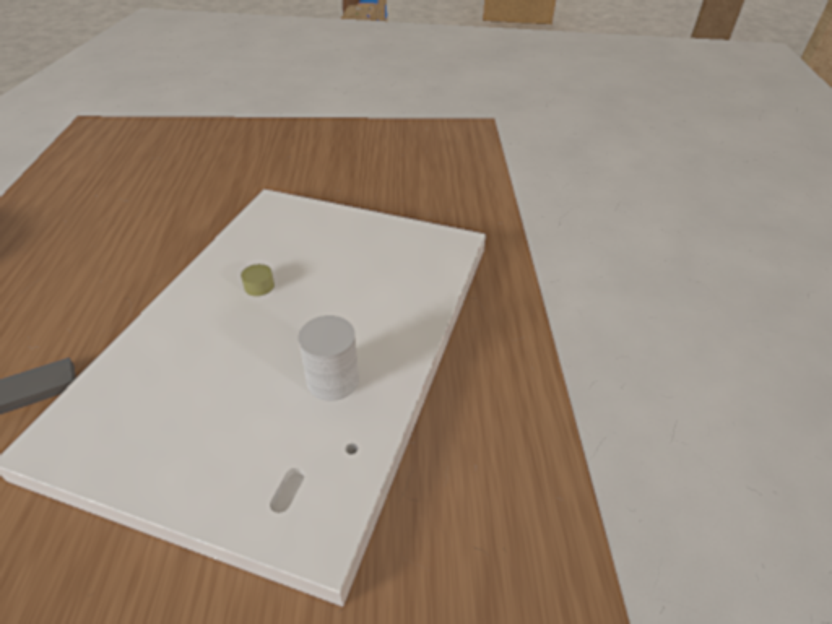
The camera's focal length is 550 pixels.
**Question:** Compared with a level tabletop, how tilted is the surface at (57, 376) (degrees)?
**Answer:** 1

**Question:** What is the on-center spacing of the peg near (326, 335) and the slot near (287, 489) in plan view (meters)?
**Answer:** 0.055

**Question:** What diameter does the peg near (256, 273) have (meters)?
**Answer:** 0.016

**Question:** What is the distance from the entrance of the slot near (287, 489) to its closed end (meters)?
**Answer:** 0.005

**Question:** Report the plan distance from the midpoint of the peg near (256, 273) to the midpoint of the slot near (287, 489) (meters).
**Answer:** 0.123

